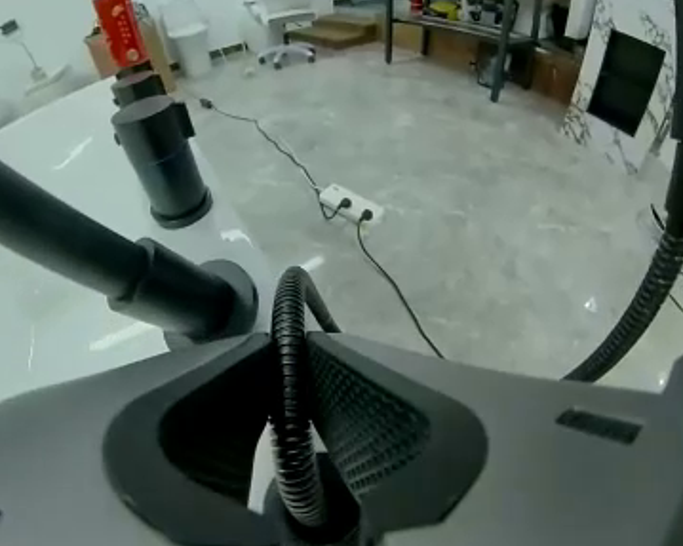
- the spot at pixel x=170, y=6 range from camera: 157 cm
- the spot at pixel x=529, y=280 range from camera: 84 cm
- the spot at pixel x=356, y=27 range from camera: 226 cm
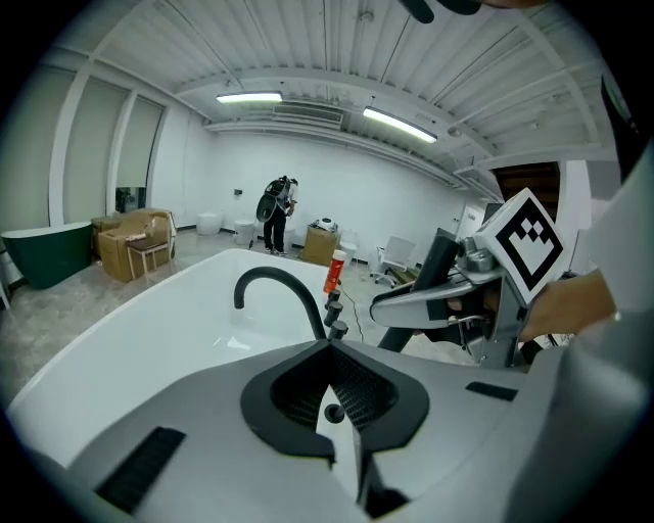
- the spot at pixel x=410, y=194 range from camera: 322 cm
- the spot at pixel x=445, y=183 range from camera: 300 cm
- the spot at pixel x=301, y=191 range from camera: 325 cm
